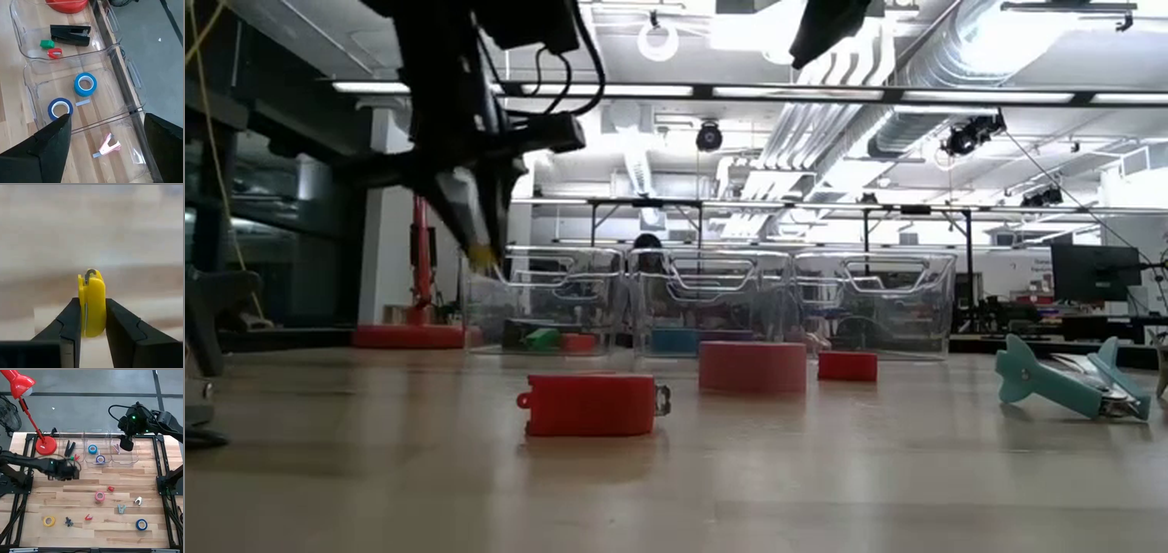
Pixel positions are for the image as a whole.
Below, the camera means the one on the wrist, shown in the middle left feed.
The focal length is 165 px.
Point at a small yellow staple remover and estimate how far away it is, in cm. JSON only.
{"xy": [90, 303], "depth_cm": 8.9}
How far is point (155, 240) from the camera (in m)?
0.208
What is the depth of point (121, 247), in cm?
19.9
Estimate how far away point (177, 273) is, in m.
0.223
